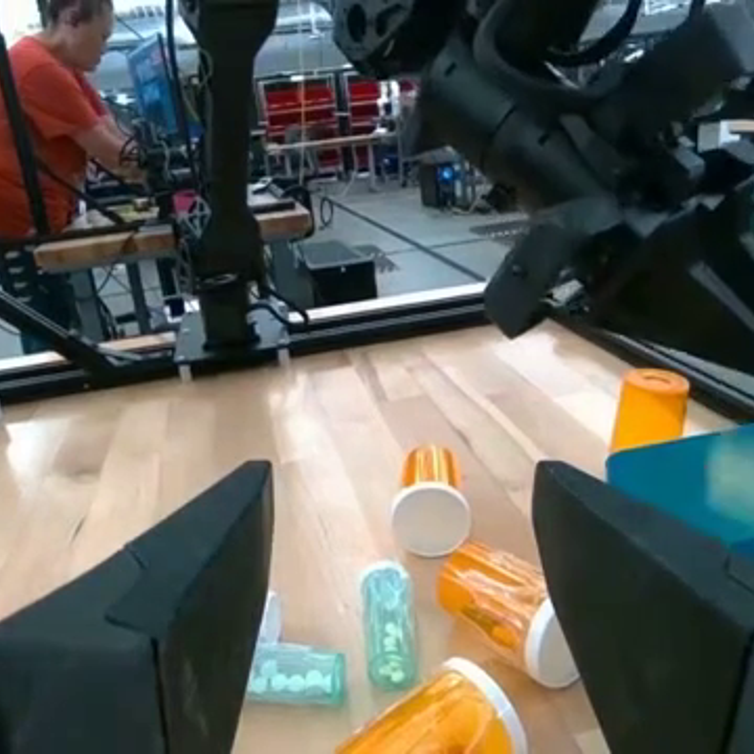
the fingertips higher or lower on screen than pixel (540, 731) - Higher
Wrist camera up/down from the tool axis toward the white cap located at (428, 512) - Down
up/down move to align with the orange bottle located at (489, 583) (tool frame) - Down by 14.9cm
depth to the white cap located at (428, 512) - 39.2cm
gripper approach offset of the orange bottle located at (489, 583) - 17.0cm
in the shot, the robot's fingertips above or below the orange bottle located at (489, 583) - Above
